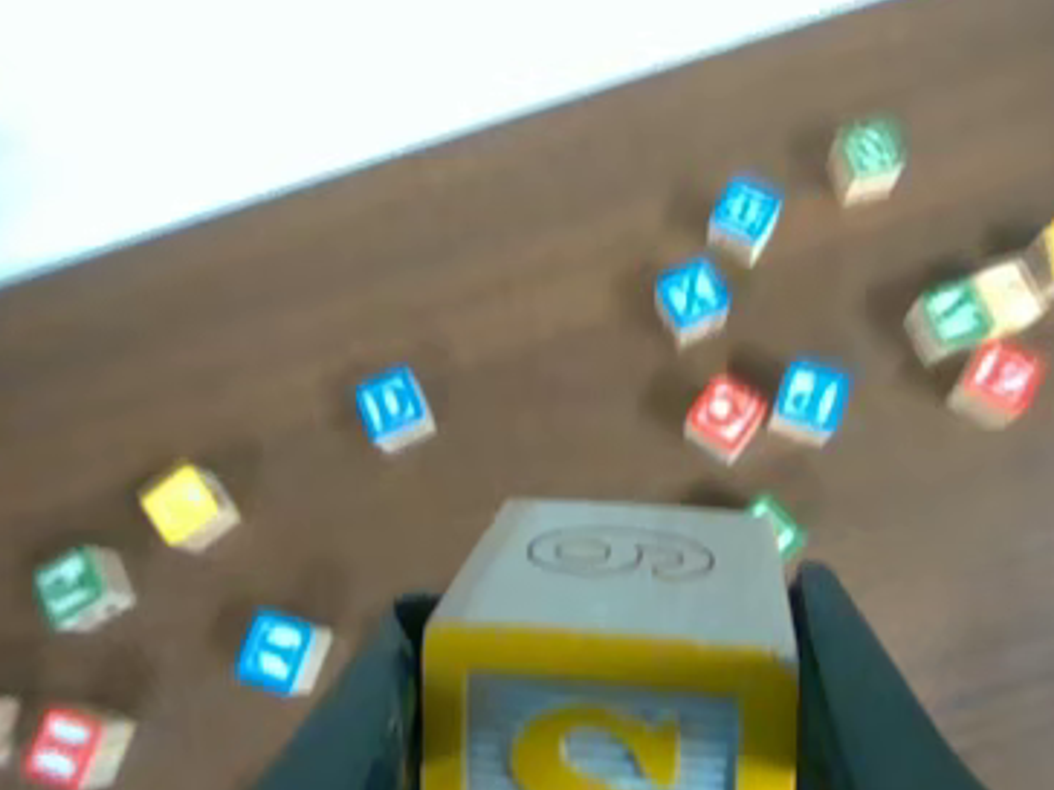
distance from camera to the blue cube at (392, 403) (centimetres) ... 49.2
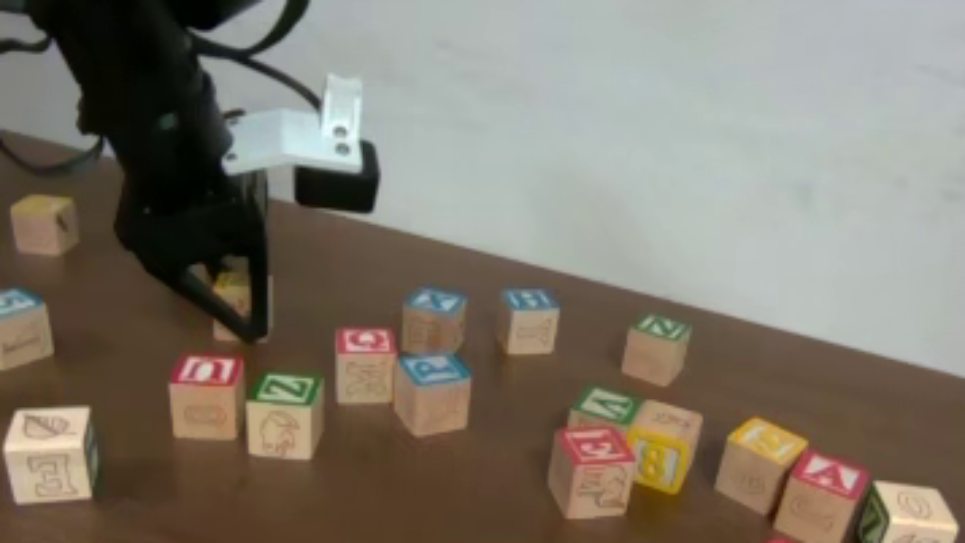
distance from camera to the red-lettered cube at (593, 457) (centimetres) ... 39.2
